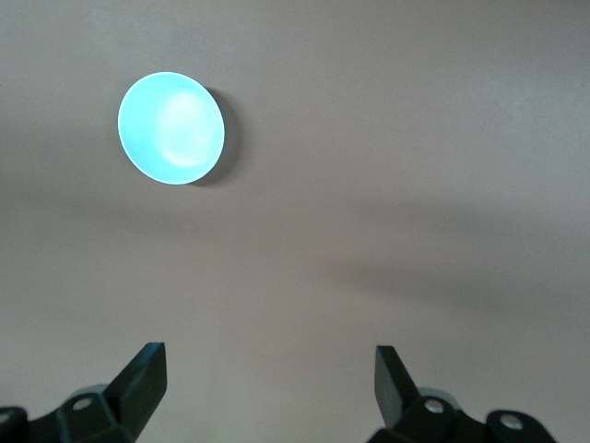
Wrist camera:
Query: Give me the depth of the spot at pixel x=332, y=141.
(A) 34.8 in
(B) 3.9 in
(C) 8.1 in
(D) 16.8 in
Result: D
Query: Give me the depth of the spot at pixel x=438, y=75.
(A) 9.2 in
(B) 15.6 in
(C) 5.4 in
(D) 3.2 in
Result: B
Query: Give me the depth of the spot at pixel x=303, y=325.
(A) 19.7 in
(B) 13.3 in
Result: A
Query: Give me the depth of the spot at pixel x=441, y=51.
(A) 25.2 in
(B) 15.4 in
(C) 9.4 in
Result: B
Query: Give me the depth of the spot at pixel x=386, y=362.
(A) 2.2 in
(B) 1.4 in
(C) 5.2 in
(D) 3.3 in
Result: C
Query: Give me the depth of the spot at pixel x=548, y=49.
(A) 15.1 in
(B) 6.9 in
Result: A
